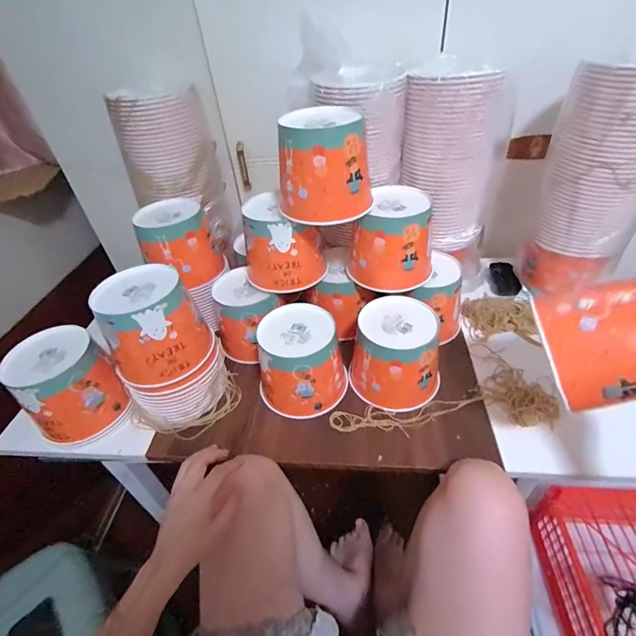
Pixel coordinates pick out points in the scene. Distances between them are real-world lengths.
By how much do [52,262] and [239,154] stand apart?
0.674 m

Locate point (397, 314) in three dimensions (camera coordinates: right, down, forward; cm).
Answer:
(13.4, -0.5, 61.7)

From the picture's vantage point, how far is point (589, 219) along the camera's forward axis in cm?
65.0

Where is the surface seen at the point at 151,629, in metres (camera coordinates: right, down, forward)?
(-0.162, 0.303, 0.355)

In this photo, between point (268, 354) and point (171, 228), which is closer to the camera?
point (268, 354)

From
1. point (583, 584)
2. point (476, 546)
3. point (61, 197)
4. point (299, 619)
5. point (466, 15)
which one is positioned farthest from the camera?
point (61, 197)

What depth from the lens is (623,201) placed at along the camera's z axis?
62.0 cm

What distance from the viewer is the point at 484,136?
61.7 cm

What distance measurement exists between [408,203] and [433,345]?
24.7cm

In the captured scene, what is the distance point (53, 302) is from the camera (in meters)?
0.970

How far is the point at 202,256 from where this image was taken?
0.717 meters

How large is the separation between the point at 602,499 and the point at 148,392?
927 mm

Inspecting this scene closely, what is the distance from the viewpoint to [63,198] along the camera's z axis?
1019mm

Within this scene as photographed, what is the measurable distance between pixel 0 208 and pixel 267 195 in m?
0.655

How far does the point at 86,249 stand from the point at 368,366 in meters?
1.035

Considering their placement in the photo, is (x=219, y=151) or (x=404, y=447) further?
(x=219, y=151)

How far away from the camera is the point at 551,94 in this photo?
823mm

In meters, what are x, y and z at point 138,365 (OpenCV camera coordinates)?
(-0.266, 0.070, 0.541)

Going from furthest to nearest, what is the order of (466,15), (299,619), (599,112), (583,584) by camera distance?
1. (466,15)
2. (583,584)
3. (599,112)
4. (299,619)

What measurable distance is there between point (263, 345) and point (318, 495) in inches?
17.70

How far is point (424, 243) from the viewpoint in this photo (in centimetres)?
62.0

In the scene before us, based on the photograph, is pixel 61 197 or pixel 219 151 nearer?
pixel 219 151

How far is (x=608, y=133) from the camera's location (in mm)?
566
